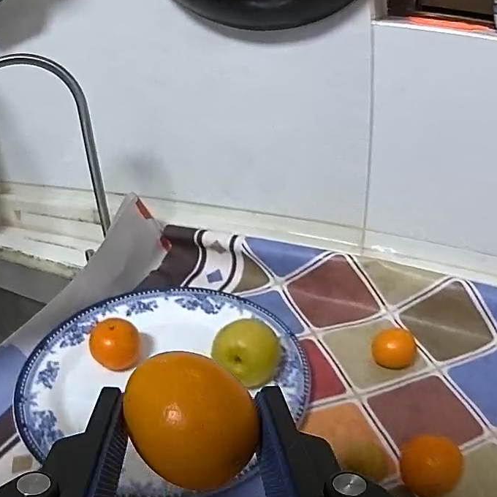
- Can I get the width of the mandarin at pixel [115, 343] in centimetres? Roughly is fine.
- about 4 centimeters
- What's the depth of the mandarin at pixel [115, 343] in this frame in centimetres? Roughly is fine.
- about 34 centimeters
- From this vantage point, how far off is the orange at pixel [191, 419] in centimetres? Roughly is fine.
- about 10 centimeters
